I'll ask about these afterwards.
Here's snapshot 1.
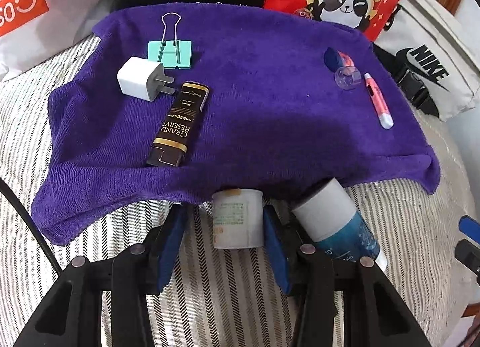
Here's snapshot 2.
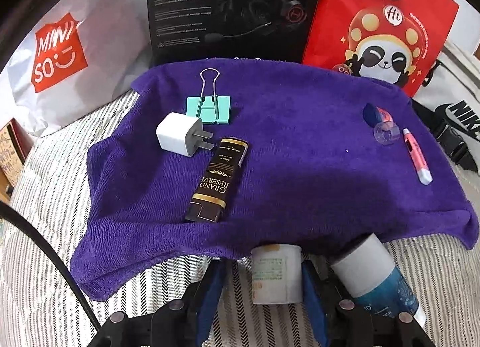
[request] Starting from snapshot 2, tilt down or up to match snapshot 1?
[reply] down
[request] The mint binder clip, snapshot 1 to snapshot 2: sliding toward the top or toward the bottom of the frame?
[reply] toward the bottom
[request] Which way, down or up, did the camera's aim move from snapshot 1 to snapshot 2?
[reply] up
